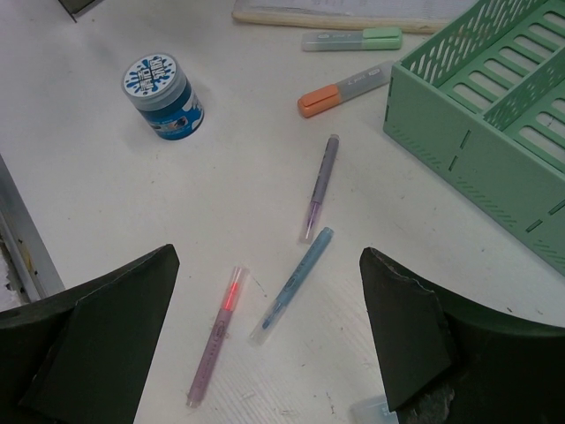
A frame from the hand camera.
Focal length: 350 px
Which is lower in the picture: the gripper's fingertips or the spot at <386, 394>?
The spot at <386, 394> is lower in the picture.

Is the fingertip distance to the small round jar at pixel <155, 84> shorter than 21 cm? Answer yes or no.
no

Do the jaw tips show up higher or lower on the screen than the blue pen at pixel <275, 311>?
The jaw tips are higher in the picture.

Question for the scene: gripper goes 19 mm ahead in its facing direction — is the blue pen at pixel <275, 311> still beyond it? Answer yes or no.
yes

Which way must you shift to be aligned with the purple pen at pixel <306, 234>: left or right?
Easy: right.

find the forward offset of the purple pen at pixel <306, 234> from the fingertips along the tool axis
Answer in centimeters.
11.2 cm more.

